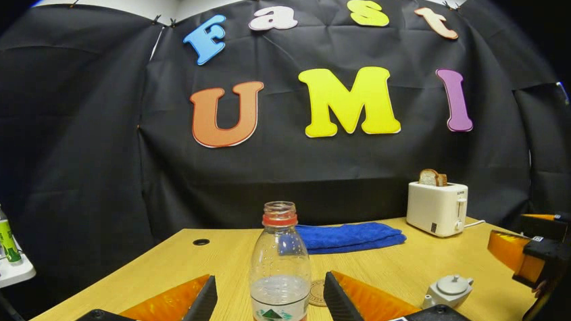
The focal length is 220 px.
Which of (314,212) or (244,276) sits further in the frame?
(314,212)

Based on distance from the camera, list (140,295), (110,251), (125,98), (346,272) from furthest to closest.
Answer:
(125,98) > (110,251) > (346,272) > (140,295)

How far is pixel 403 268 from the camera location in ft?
1.134

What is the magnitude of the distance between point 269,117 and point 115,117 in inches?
24.19

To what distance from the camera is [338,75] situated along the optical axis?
730 mm

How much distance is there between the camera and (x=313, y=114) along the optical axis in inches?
28.67

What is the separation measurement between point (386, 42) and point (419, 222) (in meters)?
0.823

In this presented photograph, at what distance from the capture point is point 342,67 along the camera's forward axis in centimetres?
72.9

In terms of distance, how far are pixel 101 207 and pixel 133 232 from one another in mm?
182

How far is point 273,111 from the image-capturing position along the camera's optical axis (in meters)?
0.749

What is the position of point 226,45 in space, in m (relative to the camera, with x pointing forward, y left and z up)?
(0.811, 0.248, 0.591)

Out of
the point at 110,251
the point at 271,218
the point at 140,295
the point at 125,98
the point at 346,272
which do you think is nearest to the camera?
the point at 271,218

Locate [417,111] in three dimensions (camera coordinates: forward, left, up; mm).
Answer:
(683, -489, 222)

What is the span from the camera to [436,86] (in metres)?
0.698

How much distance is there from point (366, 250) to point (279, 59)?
0.798 metres

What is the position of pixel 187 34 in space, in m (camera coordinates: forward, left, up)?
(0.847, 0.475, 0.763)

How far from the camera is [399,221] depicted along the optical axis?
2.208 feet

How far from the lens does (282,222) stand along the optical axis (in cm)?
16.7

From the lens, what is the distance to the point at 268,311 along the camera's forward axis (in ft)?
0.466

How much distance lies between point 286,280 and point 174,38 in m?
1.240

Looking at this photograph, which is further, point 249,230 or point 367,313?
point 249,230

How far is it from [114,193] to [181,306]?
0.773 m

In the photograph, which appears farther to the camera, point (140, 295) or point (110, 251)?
point (110, 251)
